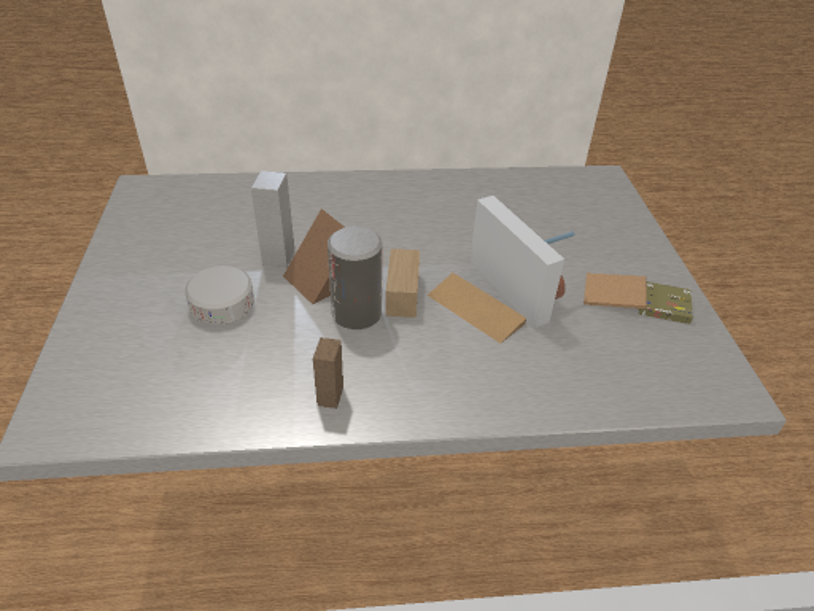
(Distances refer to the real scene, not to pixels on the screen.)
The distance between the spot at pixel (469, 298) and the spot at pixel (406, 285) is 10 centimeters.
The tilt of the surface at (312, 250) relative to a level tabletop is 50 degrees.
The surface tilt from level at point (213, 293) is 0 degrees.
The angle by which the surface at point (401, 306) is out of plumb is 0 degrees.
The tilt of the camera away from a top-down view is 48 degrees.
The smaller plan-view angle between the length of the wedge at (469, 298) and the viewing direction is 47 degrees.
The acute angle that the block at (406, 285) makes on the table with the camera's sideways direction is 87 degrees.
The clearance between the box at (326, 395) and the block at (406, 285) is 13 centimeters.
